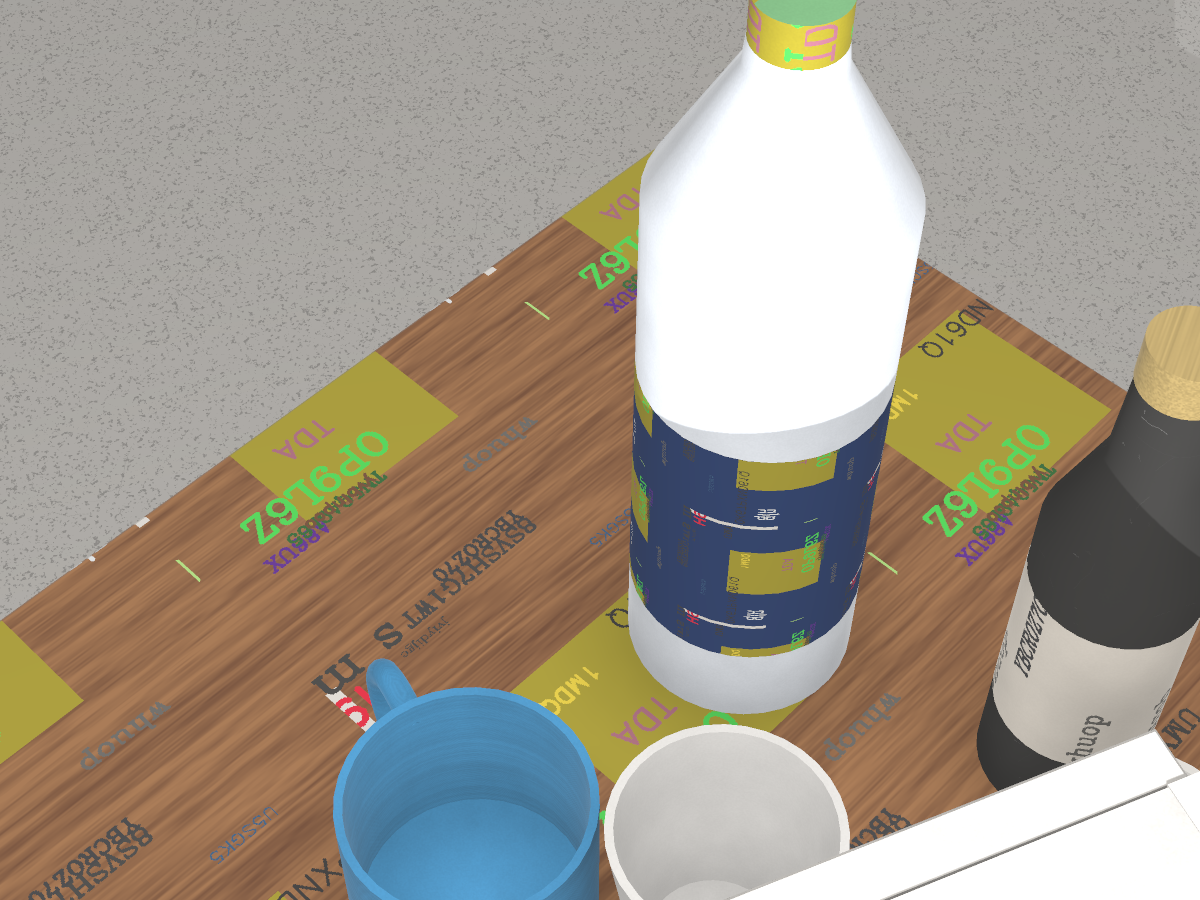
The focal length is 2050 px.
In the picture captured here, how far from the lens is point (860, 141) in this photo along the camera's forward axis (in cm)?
59.4

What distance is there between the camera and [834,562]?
0.725m

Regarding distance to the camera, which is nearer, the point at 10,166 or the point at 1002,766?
the point at 1002,766

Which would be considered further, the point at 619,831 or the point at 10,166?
the point at 10,166

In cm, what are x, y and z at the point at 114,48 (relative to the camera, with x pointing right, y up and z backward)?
(-47.1, 39.0, -199.3)

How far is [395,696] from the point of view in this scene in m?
0.712

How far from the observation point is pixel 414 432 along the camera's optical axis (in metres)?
0.873

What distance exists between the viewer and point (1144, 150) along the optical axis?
1.910m

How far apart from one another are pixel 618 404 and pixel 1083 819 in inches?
17.15

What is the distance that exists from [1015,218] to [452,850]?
124.0cm

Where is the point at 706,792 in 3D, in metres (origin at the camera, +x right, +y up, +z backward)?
(0.036, -0.117, -0.703)

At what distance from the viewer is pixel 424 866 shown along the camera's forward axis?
0.741 m

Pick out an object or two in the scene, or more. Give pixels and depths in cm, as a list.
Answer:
- bottle (765,363): 62.8 cm

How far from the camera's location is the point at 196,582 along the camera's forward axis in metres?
0.824

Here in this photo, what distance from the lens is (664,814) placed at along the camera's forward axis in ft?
2.303

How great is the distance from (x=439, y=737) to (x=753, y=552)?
128 millimetres

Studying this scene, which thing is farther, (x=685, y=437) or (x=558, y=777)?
(x=558, y=777)

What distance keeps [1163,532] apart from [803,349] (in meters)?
0.126
